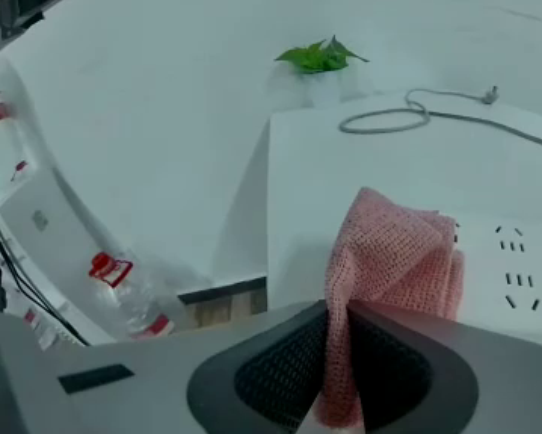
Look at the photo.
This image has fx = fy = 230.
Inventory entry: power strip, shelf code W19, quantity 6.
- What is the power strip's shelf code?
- W19
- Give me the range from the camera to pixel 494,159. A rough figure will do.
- 19 cm.
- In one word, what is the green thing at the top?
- Plant
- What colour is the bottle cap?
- Red
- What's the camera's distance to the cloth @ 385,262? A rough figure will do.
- 11 cm.
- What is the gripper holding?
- The gripper is holding a pink cloth.
